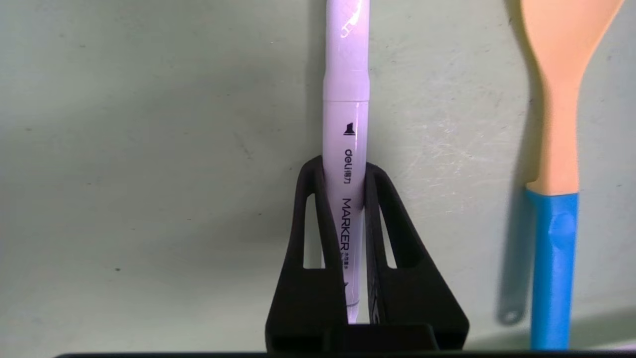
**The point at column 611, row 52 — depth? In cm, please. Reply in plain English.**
The depth of the point at column 611, row 52 is 11.2 centimetres.

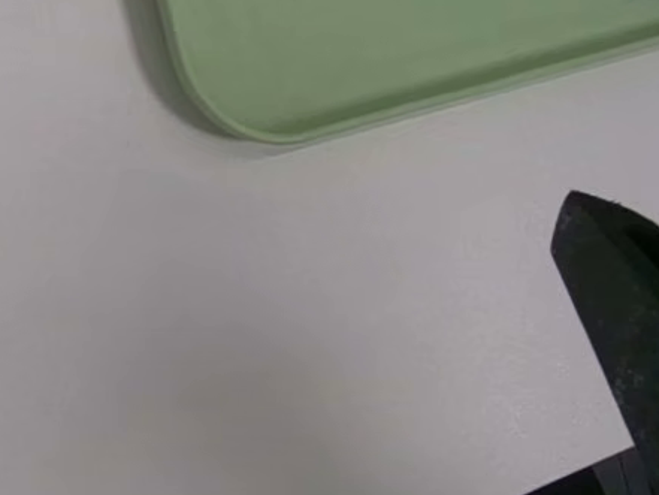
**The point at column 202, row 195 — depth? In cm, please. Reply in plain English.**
The depth of the point at column 202, row 195 is 29.5 centimetres.

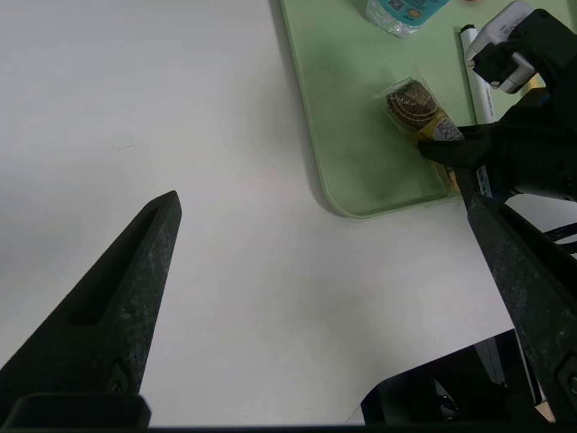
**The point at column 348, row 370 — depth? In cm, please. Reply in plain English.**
The depth of the point at column 348, row 370 is 32.6 centimetres.

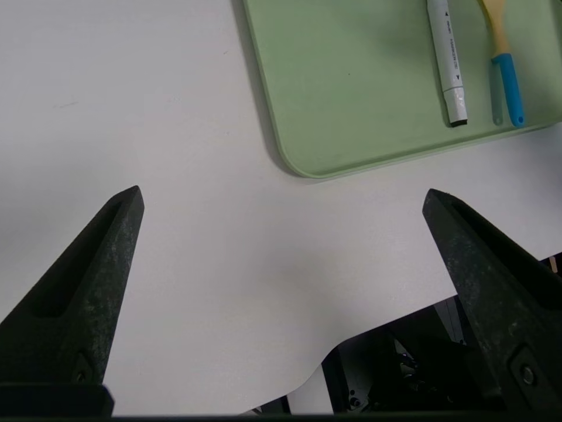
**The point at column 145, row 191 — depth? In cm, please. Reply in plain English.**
The depth of the point at column 145, row 191 is 27.6 centimetres.

